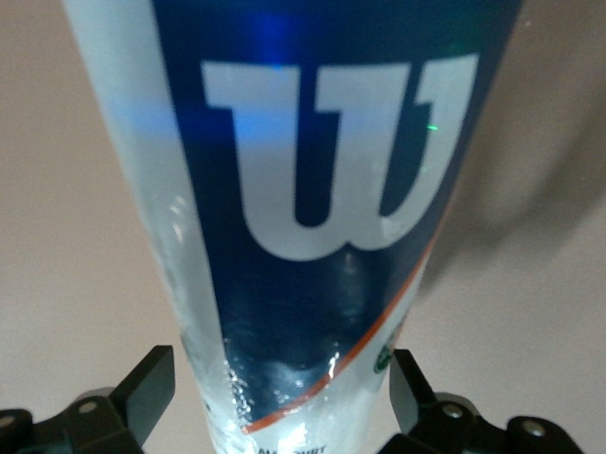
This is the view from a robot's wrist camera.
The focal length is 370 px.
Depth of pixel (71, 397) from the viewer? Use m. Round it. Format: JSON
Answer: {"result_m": 0.34}
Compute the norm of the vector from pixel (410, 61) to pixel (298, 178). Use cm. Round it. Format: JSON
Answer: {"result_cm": 4}
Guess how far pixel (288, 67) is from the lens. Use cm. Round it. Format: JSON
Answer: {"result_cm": 8}
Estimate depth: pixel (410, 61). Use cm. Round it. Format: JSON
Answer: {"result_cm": 8}
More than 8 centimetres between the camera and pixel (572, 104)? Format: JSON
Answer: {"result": true}
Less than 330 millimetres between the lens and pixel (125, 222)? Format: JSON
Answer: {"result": true}
